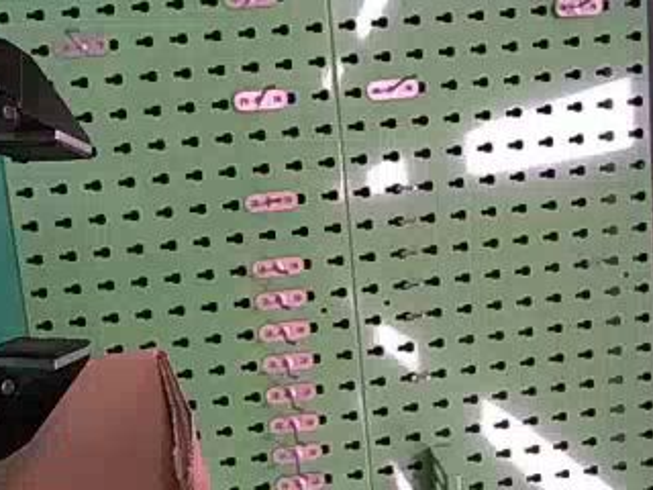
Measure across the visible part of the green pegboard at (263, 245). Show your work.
Physical span ≈ 96.4 cm
Edge pixels: (19, 245), (651, 245)
Apparent span = 651 − 19 = 632 px
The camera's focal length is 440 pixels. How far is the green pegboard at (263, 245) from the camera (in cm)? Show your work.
Distance from the camera = focal length × physical span / apparent span = 440 × 96.4 / 632 = 67.1 cm
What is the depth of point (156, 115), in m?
0.642
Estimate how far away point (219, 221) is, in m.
0.648
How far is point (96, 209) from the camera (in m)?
0.635
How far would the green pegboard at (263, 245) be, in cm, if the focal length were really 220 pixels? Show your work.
Distance from the camera = focal length × physical span / apparent span = 220 × 96.4 / 632 = 33.6 cm
